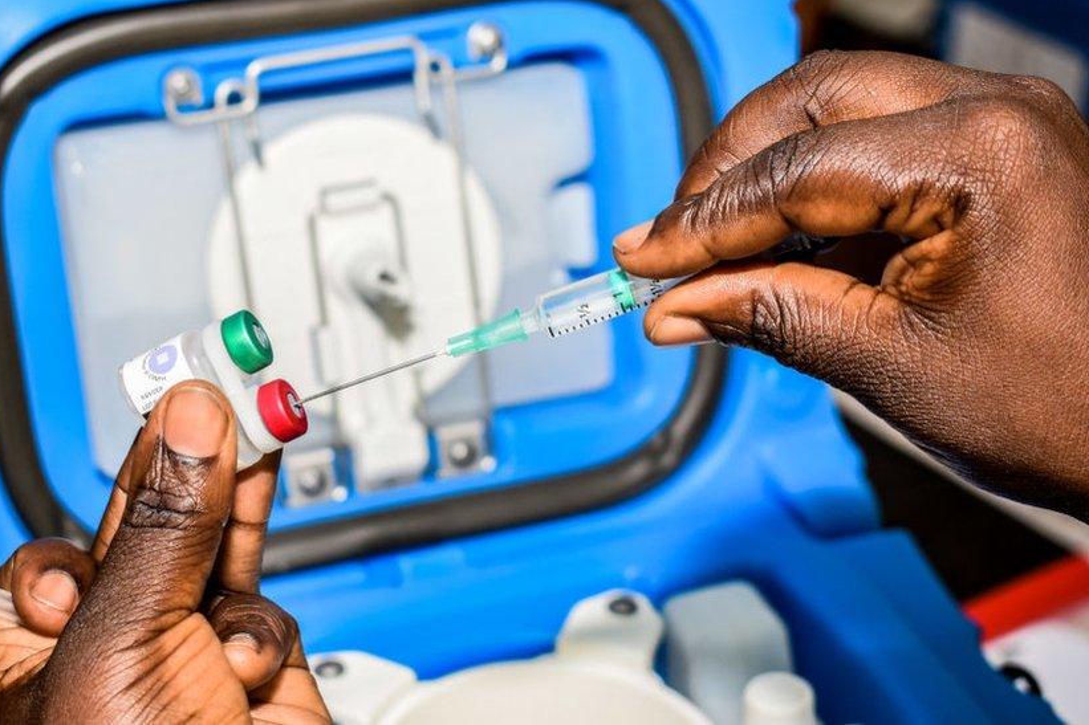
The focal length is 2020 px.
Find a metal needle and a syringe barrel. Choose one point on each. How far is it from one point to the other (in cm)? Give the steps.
Metal needle: pixel (376, 374), depth ~ 42.4 cm
Syringe barrel: pixel (597, 300), depth ~ 41.9 cm
Gap in the image plane ~ 4.9 cm
Depth gap = 42.4 - 41.9 = 0.5 cm
Total distance = sqrt(gap in the image plane**2 + depth gap**2) = sqrt(4.9**2 + 0.5**2) = 4.9 cm
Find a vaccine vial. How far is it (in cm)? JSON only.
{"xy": [230, 374], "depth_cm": 38.5}
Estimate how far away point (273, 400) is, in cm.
37.9
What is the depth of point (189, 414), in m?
0.36
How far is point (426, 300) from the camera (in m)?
0.51
